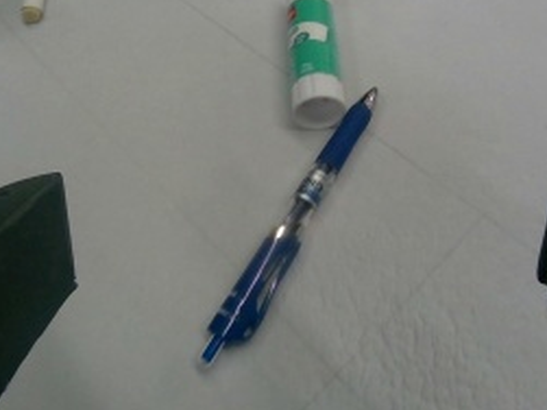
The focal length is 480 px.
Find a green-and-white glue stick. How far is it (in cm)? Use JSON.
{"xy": [312, 49], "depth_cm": 23.1}
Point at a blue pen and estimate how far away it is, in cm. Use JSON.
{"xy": [290, 227], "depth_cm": 19.7}
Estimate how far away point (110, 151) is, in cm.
23.9
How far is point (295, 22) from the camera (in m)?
0.245
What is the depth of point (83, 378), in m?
0.180
